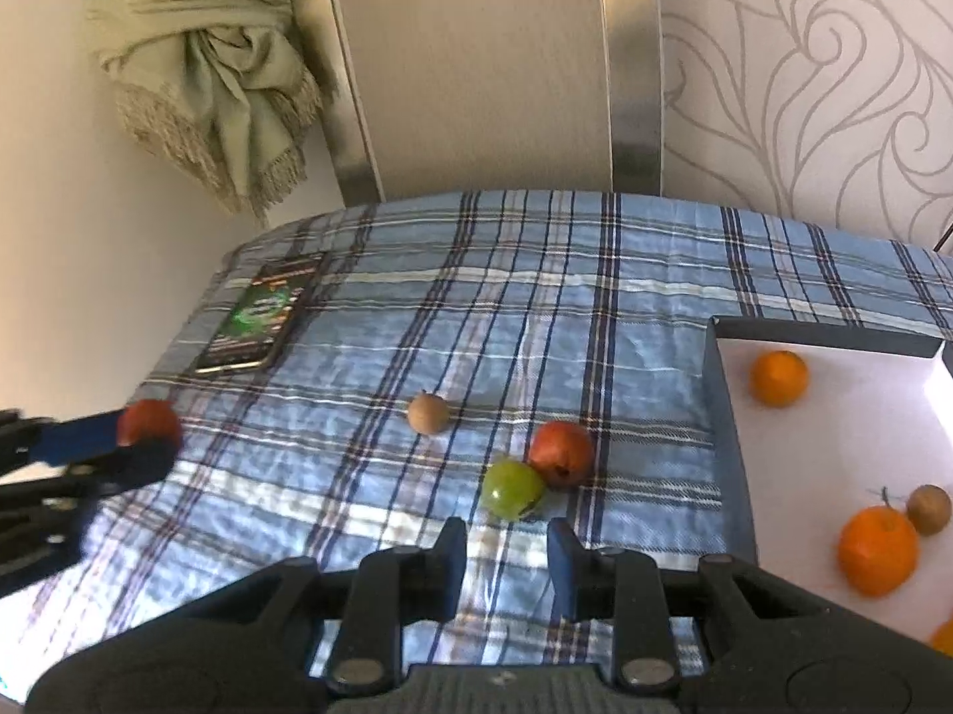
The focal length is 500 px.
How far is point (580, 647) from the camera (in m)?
0.182
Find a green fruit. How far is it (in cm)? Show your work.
Location: (513, 487)
Edges: (492, 512), (529, 465)
Apparent size = √((529 - 492)² + (512 - 465)²) = 60 px
Physical size ≈ 2.7 cm
Distance from the camera = focal length × physical size / apparent size = 500 × 2.7 / 60 = 22.5 cm
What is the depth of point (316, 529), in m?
0.240
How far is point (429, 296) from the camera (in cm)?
37.5
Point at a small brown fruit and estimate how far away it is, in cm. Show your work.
Location: (428, 412)
Edges: (413, 399), (443, 429)
Apparent size = √((443 - 413)² + (429 - 399)²) = 42 px
Physical size ≈ 2.4 cm
Distance from the camera = focal length × physical size / apparent size = 500 × 2.4 / 42 = 28.6 cm
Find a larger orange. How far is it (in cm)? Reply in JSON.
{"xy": [879, 538], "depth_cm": 15.8}
